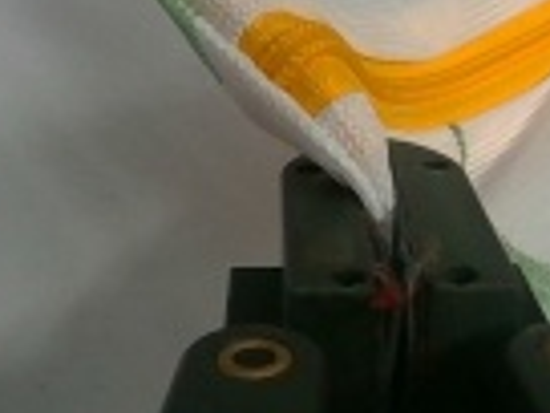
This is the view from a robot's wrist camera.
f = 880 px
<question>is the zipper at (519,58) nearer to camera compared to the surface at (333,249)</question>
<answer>No.</answer>
